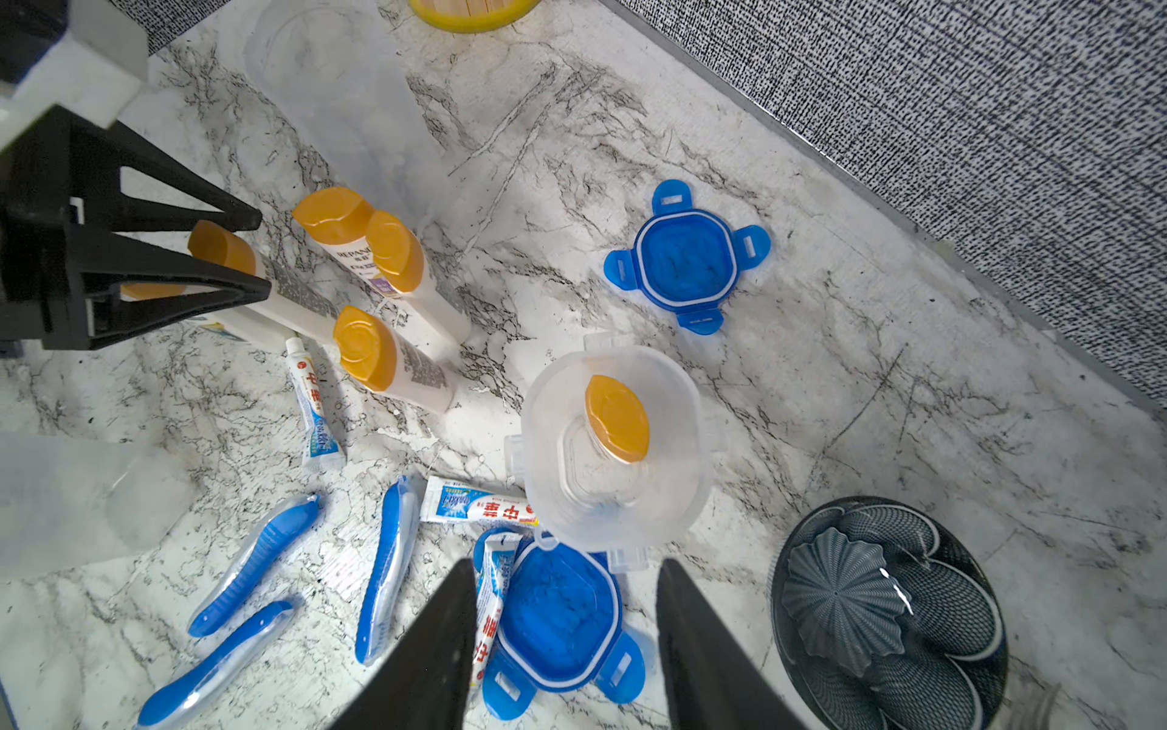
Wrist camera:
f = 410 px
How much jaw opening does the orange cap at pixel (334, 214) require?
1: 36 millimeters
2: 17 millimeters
1
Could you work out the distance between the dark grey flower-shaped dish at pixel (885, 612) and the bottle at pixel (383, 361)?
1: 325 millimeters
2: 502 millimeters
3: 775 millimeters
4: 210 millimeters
1
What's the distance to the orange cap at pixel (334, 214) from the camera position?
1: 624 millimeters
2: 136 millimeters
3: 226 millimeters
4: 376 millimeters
3
